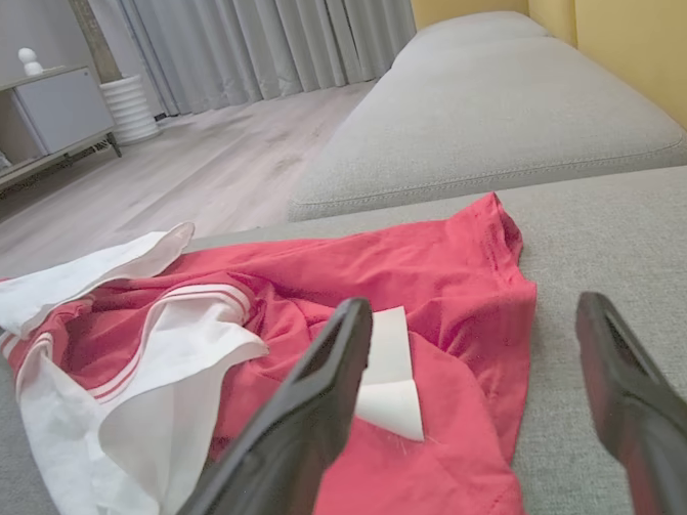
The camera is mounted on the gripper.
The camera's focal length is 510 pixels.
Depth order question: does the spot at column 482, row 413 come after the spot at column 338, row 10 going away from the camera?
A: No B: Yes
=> A
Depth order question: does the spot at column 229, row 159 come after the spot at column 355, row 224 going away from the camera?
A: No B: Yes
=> B
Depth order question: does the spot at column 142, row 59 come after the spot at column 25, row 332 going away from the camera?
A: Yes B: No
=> A
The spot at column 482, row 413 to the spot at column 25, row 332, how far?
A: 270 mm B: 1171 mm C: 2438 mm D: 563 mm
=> A
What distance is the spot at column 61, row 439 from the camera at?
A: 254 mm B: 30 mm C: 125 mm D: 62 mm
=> A
